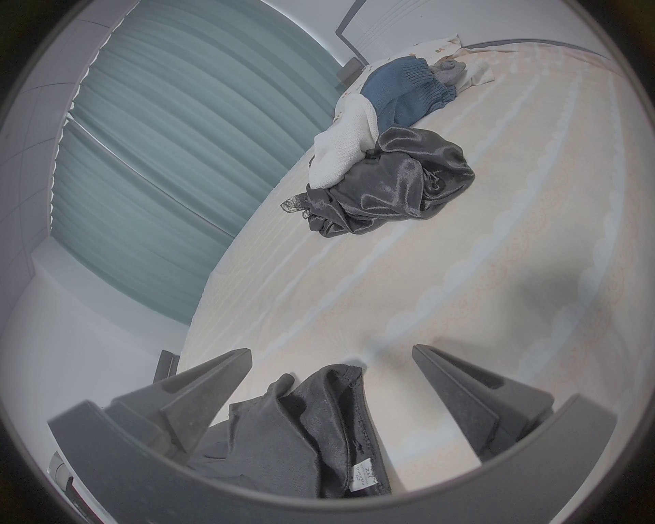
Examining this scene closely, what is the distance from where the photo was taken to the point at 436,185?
150 mm

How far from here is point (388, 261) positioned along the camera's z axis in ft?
0.537

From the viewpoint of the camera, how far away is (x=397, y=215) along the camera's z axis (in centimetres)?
17.1

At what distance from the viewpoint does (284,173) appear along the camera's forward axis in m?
1.334

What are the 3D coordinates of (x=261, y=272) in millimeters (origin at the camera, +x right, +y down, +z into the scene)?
(-155, 24, 402)

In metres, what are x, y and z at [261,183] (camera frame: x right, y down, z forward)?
(-0.537, -0.654, 1.338)

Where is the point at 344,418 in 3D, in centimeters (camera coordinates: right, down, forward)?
(1.3, 11.3, 10.2)

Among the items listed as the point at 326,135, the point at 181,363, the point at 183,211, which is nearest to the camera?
the point at 326,135

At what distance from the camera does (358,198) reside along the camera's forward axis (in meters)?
0.194

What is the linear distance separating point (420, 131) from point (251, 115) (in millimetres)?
1450

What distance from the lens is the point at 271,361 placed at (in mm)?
210

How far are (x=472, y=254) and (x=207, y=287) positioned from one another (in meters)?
1.446

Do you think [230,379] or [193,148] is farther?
[193,148]

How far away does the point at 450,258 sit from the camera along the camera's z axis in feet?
0.397

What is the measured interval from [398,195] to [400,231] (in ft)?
0.117

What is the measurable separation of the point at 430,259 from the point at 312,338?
0.463 feet

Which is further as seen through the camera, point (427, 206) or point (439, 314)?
point (427, 206)

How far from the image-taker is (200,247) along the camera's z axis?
149.9cm

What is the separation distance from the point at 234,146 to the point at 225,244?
0.877 metres

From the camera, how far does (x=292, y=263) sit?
30.4 centimetres

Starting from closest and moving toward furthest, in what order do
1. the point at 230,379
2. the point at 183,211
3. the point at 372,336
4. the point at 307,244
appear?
the point at 230,379 → the point at 372,336 → the point at 307,244 → the point at 183,211

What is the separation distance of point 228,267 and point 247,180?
2.811ft
